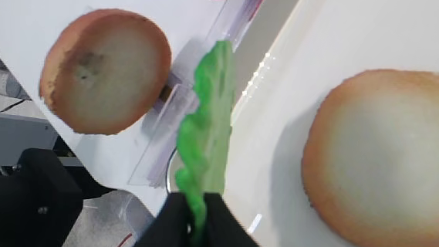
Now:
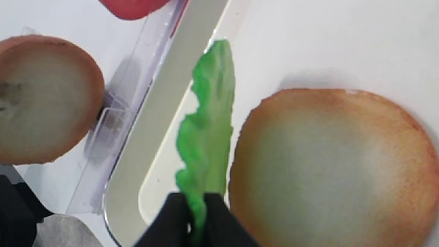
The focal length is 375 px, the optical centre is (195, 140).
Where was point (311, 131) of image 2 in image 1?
[394, 111]
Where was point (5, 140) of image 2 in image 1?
[81, 108]
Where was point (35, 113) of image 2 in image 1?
[110, 84]
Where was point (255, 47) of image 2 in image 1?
[332, 32]
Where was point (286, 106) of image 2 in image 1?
[369, 87]
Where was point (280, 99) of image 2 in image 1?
[363, 80]
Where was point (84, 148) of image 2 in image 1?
[142, 125]
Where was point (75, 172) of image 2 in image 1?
[130, 148]
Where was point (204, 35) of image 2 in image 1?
[279, 19]
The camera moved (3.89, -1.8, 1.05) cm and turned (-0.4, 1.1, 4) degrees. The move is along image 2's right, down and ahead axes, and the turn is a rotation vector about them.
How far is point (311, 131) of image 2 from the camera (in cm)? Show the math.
Match in image 1: (394, 111)
Lens distortion: small
Without the rotation = (394, 111) rotated by (0.4, -1.1, -4) degrees = (382, 95)
Parallax in x = 382 - 311 = 71 px
Pixels from centre = 382 - 195 = 187 px
Depth = (focal length × move right - pixels from centre × move ahead) / parallax = (375 × 3.89 - 187 × 1.05) / 71 = (1458.75 - 196.35) / 71 = 1262.4 / 71 = 17.8 cm
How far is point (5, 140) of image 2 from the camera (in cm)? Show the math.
Match in image 1: (81, 108)
Lens distortion: small
Without the rotation = (81, 108) rotated by (0.4, -1.1, -4) degrees = (71, 113)
Parallax in x = 71 - 5 = 66 px
Pixels from centre = 71 - 195 = -124 px
Depth = (focal length × move right - pixels from centre × move ahead) / parallax = (375 × 3.89 - (-124) × 1.05) / 66 = (1458.75 - (-130.2)) / 66 = 1588.95 / 66 = 24.1 cm
